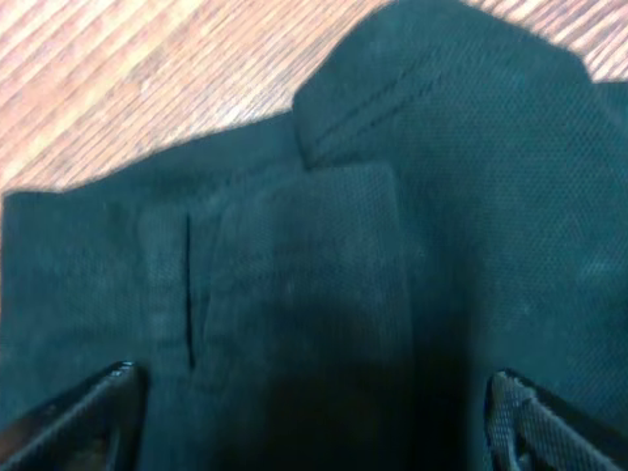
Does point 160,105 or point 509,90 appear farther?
point 160,105

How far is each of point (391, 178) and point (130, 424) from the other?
82 millimetres

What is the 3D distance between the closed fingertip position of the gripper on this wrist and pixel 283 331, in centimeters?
1.4

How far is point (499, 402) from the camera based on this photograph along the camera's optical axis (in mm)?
90

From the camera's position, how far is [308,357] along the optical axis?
9.9 centimetres

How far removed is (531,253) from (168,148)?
10.3 cm

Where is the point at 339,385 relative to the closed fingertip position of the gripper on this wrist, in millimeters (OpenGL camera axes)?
(6, 0, -2)

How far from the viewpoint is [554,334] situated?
0.10 meters

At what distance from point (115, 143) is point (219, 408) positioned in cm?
8.7

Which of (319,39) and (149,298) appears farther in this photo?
(319,39)

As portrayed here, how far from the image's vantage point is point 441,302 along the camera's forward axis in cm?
10.0

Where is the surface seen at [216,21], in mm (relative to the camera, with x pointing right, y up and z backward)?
(-32, 71, -141)

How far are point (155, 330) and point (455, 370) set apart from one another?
0.07 meters

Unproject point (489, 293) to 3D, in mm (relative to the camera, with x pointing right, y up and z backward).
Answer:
(40, -13, -96)

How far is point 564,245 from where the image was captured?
0.310 feet

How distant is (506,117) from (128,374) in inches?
4.01

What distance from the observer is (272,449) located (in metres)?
0.10

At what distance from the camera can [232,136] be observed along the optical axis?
12.4 centimetres

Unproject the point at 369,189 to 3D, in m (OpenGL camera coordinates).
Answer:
(0.013, 0.011, -0.103)

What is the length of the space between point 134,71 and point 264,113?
4.8 cm

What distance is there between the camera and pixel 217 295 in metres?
0.11

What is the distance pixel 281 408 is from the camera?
99 mm

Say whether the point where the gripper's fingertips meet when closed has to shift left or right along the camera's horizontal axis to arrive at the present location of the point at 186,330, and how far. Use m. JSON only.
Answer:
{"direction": "left", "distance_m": 0.031}

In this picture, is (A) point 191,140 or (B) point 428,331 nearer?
(B) point 428,331
